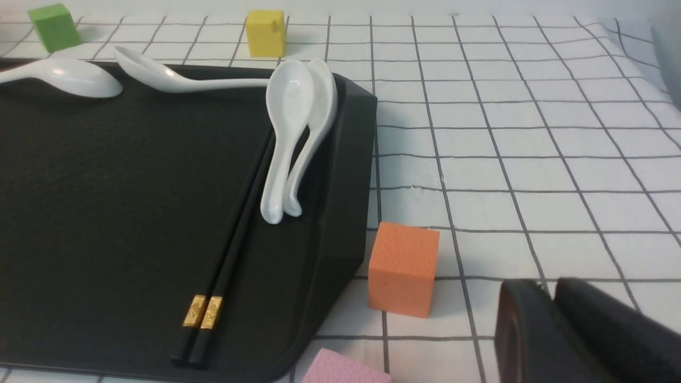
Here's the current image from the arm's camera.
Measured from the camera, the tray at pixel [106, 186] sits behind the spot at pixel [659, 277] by 5.9 cm.
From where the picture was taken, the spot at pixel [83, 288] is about 27.4 cm away.
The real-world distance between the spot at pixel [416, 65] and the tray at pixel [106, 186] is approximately 29.4 cm.
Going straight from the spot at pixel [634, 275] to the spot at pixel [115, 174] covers 34.3 cm.
